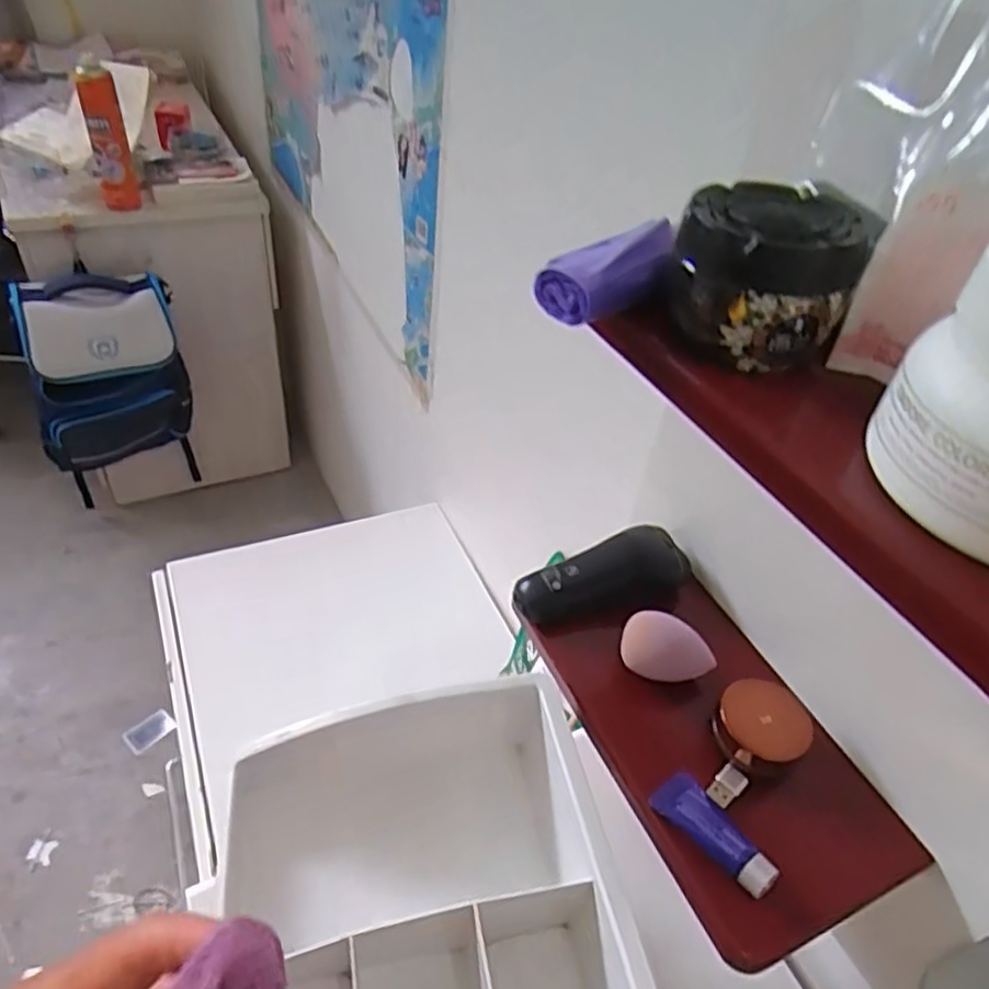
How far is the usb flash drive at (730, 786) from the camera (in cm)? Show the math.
Opposite edges: (742, 771), (713, 802)
Actual size ≈ 2.3 cm
Size in pixels = √((742 − 713)² + (802 − 771)²) = 42 px
Focal length ≈ 710 px
Depth = focal length × actual size / size in pixels = 710 × 2.3 / 42 = 38.9 cm
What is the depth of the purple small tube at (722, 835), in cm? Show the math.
Opposite edges: (663, 784), (769, 890)
Actual size ≈ 7.9 cm
Size in pixels = √((769 − 663)² + (890 − 784)²) = 150 px
Depth = focal length × actual size / size in pixels = 710 × 7.9 / 150 = 37.4 cm
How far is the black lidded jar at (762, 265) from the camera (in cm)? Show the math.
Opposite edges: (666, 272), (864, 271)
Actual size ≈ 7.7 cm
Size in pixels = √((864 − 666)² + (272 − 271)²) = 198 px
Depth = focal length × actual size / size in pixels = 710 × 7.7 / 198 = 27.6 cm
